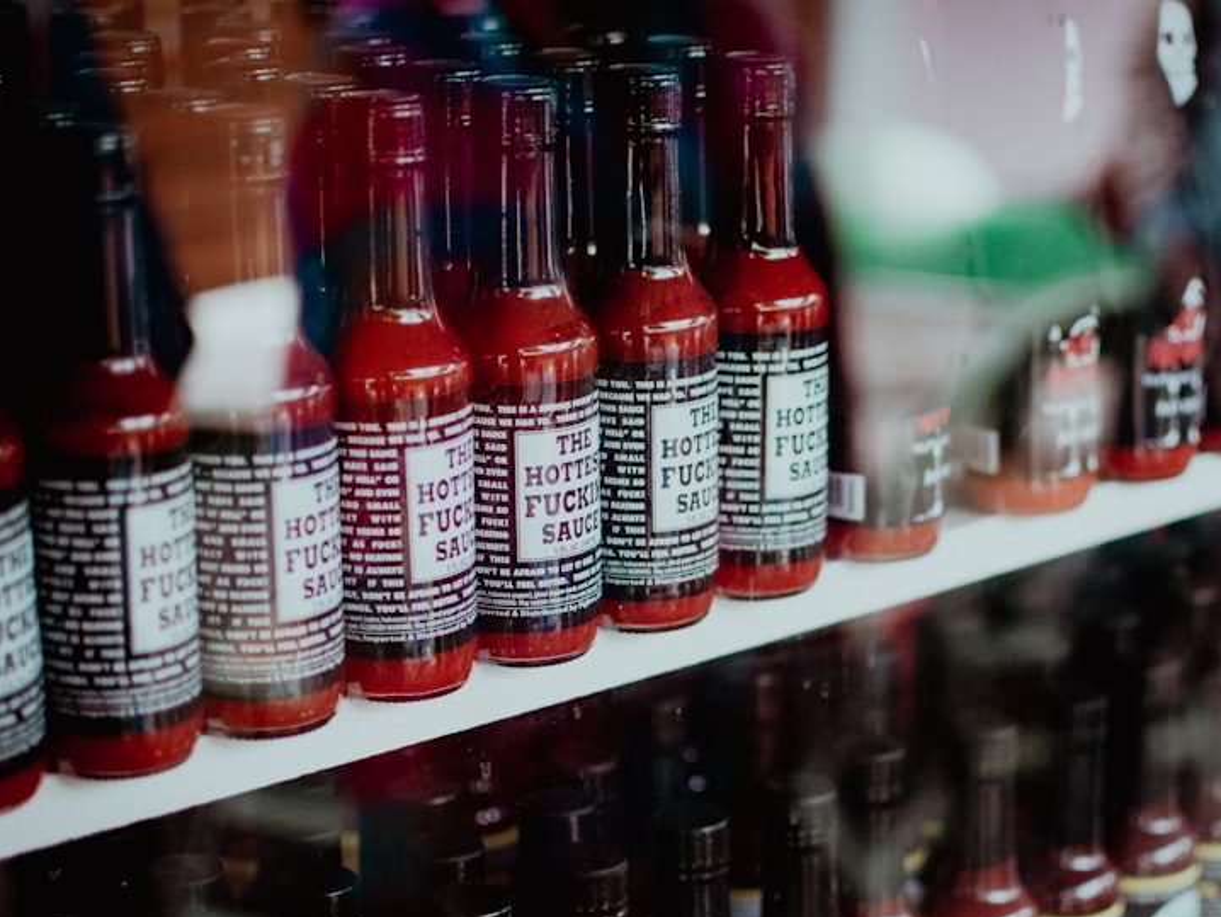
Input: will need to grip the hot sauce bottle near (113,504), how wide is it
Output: About 4.9 cm
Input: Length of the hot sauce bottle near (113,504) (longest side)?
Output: About 19.3 cm
